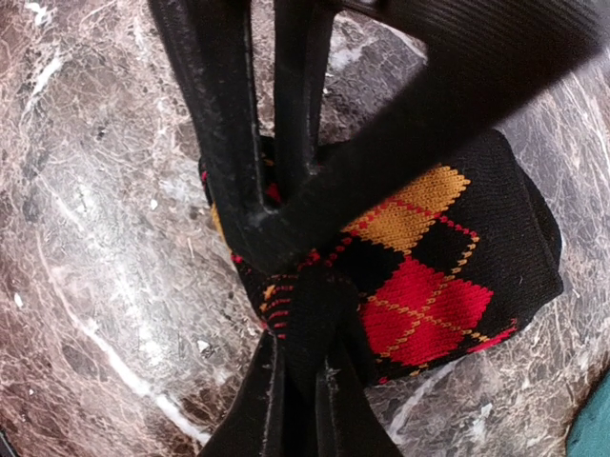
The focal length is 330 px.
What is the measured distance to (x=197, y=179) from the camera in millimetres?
102

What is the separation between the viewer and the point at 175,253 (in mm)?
98

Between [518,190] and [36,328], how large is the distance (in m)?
0.18

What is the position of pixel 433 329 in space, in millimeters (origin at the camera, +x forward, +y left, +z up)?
(93, -43, -31)

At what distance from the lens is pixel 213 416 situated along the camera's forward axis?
0.09 m

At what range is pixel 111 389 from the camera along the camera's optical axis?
87 millimetres

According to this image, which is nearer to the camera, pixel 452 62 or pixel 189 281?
pixel 452 62

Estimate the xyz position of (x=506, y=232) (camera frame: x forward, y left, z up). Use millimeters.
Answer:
(99, -74, -1)

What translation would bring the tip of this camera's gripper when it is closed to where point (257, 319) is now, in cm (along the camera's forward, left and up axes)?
(1.8, 1.3, 0.2)

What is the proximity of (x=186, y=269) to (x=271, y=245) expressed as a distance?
0.04 metres

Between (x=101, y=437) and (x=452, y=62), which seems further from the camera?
(x=101, y=437)

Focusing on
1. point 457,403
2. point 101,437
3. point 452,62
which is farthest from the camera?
point 457,403

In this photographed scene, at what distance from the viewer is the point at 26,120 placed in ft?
0.31

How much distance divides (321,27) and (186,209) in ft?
0.22

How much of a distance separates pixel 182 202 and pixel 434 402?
0.375 feet

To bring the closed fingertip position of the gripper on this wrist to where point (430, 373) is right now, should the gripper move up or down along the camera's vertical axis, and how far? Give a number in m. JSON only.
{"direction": "down", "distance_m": 0.023}

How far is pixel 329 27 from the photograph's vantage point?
0.235 feet

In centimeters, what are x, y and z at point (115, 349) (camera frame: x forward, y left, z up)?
(9.0, 5.8, -3.9)

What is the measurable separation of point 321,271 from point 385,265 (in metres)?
0.03

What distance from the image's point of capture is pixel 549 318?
0.382 ft

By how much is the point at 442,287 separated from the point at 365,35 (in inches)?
4.17

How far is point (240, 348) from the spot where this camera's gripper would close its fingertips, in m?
0.03

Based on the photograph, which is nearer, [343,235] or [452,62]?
[452,62]

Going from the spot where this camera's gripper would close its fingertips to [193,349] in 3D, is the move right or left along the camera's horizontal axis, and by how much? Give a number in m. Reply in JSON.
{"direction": "left", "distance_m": 0.033}

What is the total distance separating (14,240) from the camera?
0.289 feet

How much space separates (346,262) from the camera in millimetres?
94

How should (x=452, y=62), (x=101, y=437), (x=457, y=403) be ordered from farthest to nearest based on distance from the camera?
(x=457, y=403), (x=101, y=437), (x=452, y=62)
